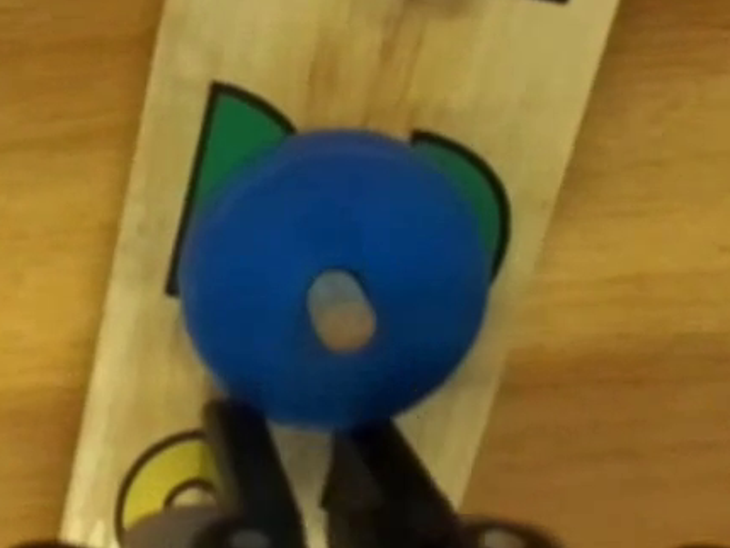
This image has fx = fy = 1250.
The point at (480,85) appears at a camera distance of 175 millimeters.
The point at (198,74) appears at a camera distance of 170 millimeters.
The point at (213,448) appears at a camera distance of 159 millimeters.
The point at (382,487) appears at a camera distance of 151 millimeters.
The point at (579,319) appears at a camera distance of 193 millimeters.
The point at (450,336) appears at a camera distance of 165 millimeters.
